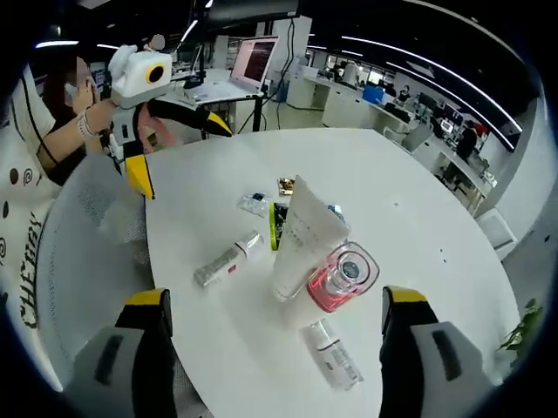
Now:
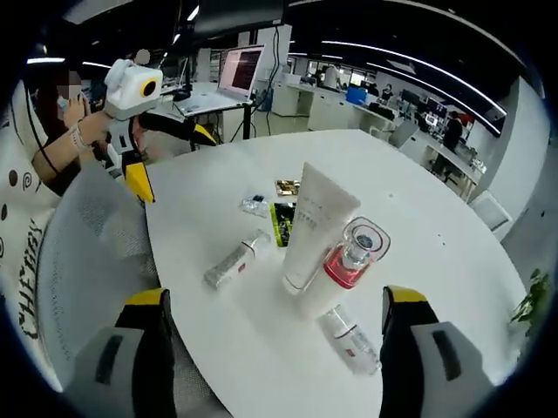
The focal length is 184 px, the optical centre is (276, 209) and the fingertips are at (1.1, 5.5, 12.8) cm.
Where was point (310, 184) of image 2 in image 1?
[300, 201]
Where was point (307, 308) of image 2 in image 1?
[292, 318]
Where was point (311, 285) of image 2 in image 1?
[297, 297]
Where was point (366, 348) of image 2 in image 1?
[346, 364]
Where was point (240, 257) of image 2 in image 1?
[230, 259]
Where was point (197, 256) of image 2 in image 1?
[191, 254]
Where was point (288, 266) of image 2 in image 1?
[276, 273]
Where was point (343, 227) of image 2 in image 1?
[329, 252]
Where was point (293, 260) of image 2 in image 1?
[280, 272]
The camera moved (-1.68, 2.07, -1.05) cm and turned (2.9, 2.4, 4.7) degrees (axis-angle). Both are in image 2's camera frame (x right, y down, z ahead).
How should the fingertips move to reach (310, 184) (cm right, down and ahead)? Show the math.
Match in image 1: (300, 201)
Lens distortion: small
With the camera's turn undone = (300, 201) rotated by (-2.9, -2.4, -4.7) degrees = (292, 209)
Parallax in y = 209 − 184 = 25 px
Pixels from centre = 209 − 209 = 0 px
Depth = (focal length × move down − pixels from centre × move ahead) / parallax = (184 × 2.07 − 0 × (-1.05)) / 25 = (380.88 − 0) / 25 = 380.88 / 25 = 15.2 cm
Right of the camera = (x − centre x) × depth / focal length = (310 − 276) × 15.2 / 184 = 2.8 cm
Down from the camera = (y − centre y) × depth / focal length = (184 − 209) × 15.2 / 184 = -2.1 cm
From the fingertips = (right, down, depth) − fingertips = (2.8, -2.1, 15.2) − (1.1, 5.5, 12.8) = (1.7, -7.6, 2.4) cm
Would closing now pinch that exact spot? no
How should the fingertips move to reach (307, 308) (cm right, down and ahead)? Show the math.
Match in image 1: (292, 318)
Lens distortion: too large to triangulate
Depth by eye ≈ 20.9 cm
Right of the camera ≈ 4.0 cm
Down from the camera ≈ 12.7 cm
From the fingertips = (right, down, depth) − fingertips = (4.0, 12.7, 20.9) − (1.1, 5.5, 12.8) = (2.9, 7.2, 8.1) cm
Would closing now pinch that exact spot? no
